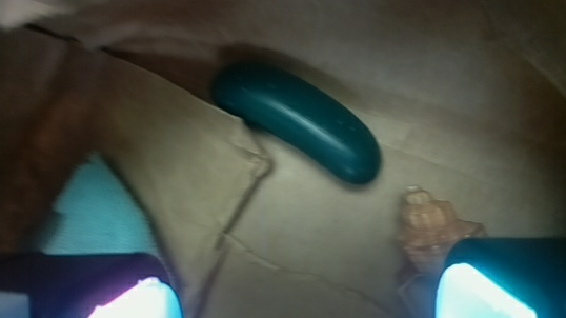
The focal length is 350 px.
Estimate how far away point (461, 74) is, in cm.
12.1
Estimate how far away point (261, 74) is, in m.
0.130
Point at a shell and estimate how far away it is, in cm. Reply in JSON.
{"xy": [430, 223], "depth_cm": 11.1}
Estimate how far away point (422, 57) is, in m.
0.122
